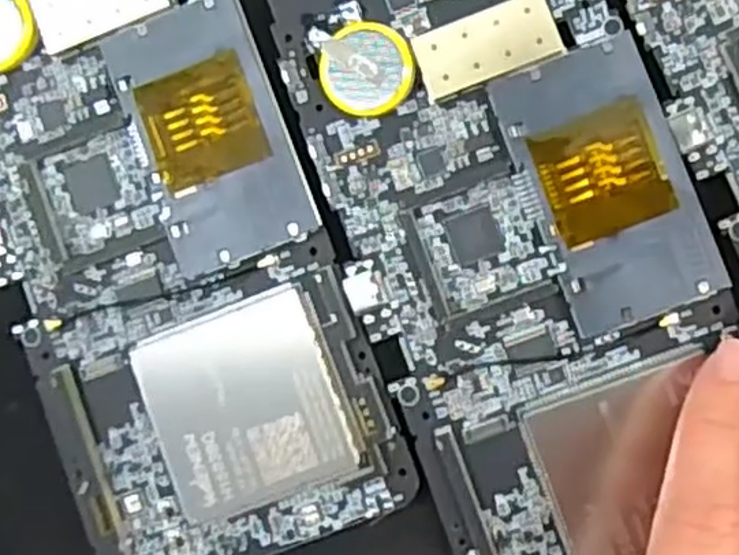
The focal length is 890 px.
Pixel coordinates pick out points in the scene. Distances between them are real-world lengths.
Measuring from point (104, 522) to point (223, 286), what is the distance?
5.7 cm

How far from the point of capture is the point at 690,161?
182 millimetres

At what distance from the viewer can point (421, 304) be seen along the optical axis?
19.2cm

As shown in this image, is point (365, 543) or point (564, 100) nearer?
point (564, 100)

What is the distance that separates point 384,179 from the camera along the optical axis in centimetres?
19.1

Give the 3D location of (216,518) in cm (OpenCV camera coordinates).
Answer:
(-3.2, 5.1, 20.1)

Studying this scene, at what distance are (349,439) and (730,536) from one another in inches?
3.12

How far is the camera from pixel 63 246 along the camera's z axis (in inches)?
8.00

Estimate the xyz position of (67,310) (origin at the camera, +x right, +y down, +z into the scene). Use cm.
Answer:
(-6.7, 0.7, 20.5)

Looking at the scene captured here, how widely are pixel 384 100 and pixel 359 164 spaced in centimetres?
1.5

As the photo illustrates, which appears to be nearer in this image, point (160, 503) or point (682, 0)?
point (682, 0)

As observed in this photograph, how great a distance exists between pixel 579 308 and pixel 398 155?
1.98 inches

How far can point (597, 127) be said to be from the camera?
0.593 ft

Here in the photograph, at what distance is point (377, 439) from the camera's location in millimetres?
195

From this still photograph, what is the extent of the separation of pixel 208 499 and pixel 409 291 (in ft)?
0.203

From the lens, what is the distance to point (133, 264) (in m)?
0.202

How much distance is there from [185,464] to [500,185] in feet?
0.297

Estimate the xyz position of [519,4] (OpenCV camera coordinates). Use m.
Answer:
(0.032, -0.058, 0.182)

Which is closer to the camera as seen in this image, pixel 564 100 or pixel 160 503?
pixel 564 100

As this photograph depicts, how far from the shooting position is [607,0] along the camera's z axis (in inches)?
7.18

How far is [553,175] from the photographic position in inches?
7.21
